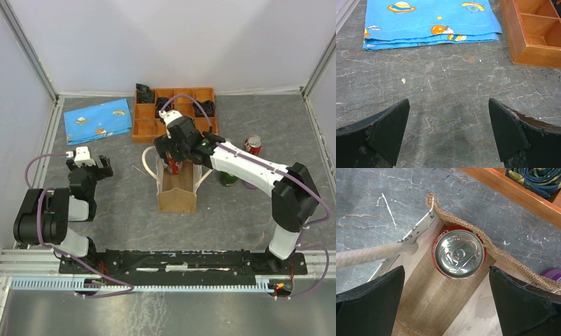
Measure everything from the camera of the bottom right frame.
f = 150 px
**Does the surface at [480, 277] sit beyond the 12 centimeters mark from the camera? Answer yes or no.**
Yes

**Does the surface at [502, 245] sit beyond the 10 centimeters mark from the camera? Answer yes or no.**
Yes

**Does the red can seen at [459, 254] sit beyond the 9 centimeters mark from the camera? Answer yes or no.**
Yes

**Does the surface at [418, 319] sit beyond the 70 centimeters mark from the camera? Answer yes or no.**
No

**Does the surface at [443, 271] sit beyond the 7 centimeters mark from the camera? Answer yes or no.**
Yes

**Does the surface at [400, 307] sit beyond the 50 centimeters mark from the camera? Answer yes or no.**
No

